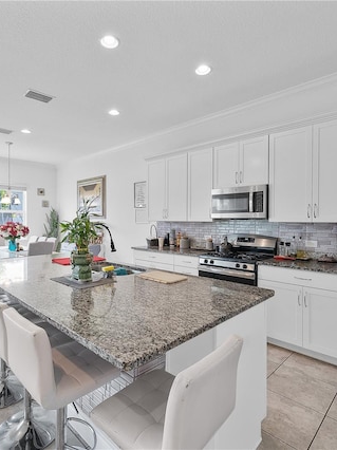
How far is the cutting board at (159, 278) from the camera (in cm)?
205.1
